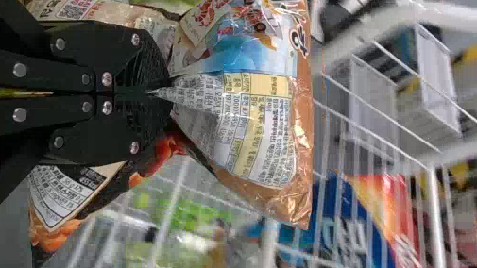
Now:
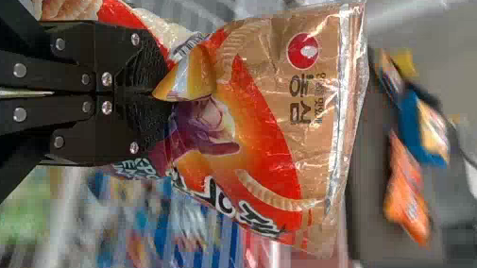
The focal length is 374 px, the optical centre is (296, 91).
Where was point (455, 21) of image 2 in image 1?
out of view
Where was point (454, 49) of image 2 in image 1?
out of view
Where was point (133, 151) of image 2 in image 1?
on the gripper
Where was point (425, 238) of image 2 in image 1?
out of view
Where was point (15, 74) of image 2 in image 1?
on the gripper
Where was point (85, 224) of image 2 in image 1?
out of view
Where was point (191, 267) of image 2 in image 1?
out of view
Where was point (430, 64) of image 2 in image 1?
out of view
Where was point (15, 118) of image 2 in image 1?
on the gripper
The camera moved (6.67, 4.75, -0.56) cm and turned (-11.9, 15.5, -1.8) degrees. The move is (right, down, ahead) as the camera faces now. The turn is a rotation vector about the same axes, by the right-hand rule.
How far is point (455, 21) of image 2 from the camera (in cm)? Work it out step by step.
In image 1: out of view, so can't triangulate
Estimated depth ≈ 152.5 cm
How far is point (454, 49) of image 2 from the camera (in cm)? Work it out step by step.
In image 1: out of view, so can't triangulate
Estimated depth ≈ 162.4 cm
